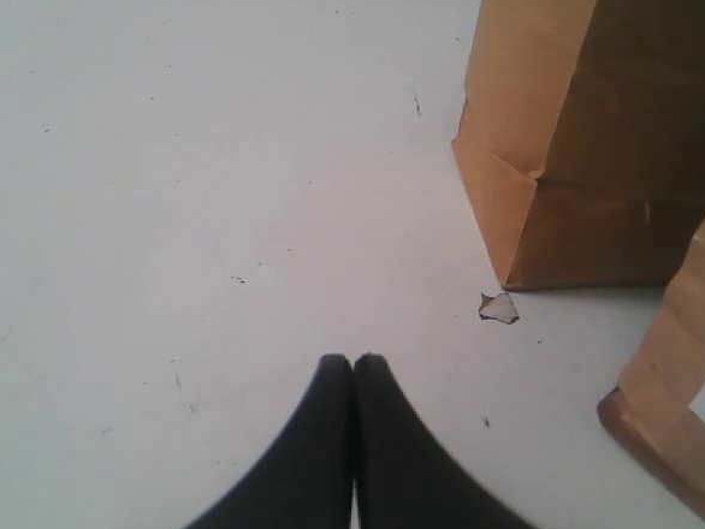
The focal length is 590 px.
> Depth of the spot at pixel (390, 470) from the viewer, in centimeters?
7.8 centimetres
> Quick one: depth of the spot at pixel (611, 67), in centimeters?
23.3 centimetres
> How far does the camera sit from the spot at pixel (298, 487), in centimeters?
7.3 centimetres
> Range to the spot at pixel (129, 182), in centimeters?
38.5 centimetres
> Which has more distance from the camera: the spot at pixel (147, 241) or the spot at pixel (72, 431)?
the spot at pixel (147, 241)
